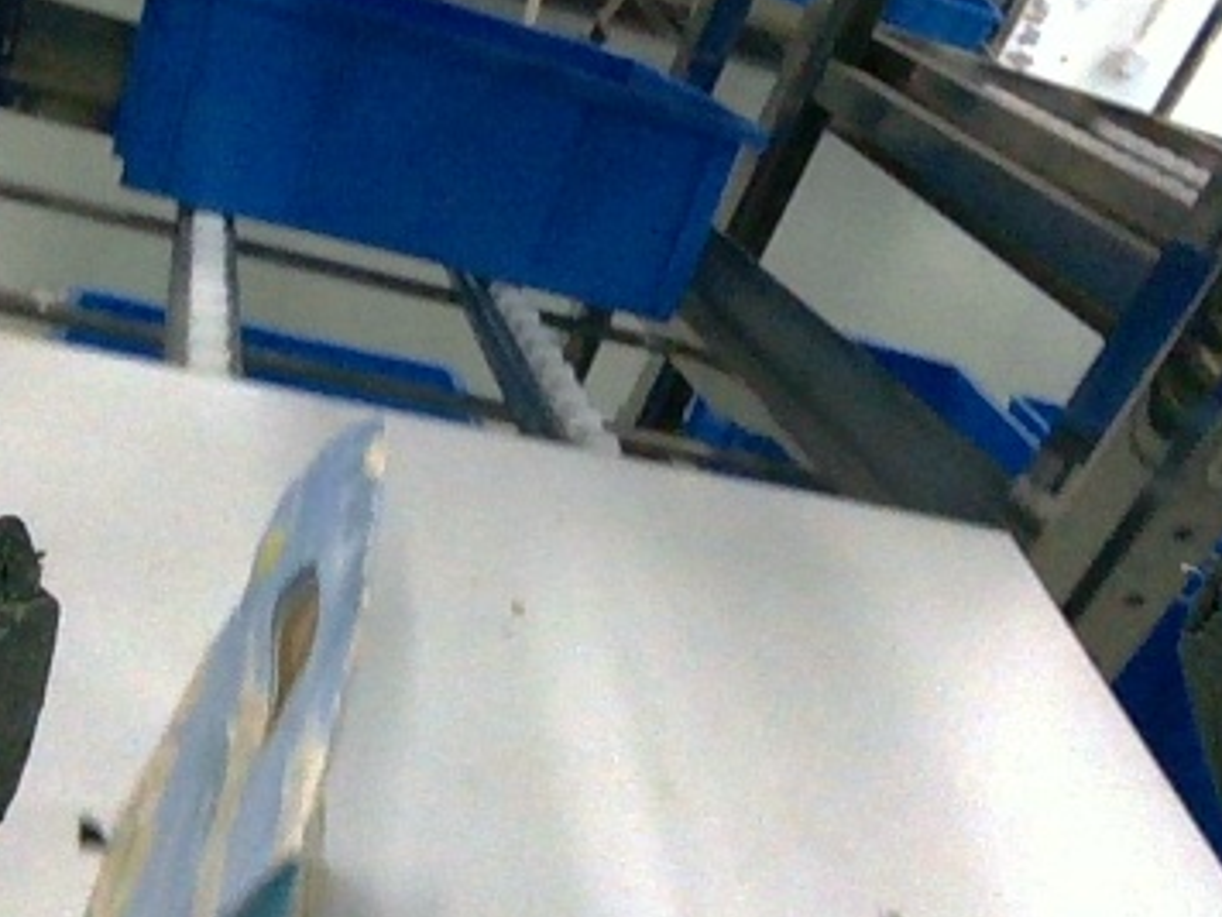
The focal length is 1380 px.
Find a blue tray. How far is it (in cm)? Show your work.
Pixel: (307, 94)
Edges: (137, 47), (710, 216)
Span in pixels = sqrt((710 - 137)^2 + (216 - 47)^2) = 597 px
Physical span: about 44.7 cm
Depth = focal length * physical span / span in pixels = 1380 * 44.7 / 597 = 103.3 cm
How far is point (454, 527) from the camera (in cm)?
55.7
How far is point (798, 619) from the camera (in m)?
0.58
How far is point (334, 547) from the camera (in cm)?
29.4
